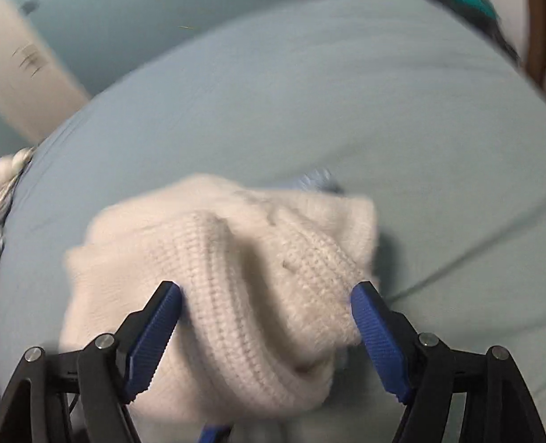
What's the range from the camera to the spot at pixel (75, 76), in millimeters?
1438
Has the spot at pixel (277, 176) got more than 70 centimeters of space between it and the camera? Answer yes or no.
No.
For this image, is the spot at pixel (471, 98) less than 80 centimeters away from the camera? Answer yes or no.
Yes.
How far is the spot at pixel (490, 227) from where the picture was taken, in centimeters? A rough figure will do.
24
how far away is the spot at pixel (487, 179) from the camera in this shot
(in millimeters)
264
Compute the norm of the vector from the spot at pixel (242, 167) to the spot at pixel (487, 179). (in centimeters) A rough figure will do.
34
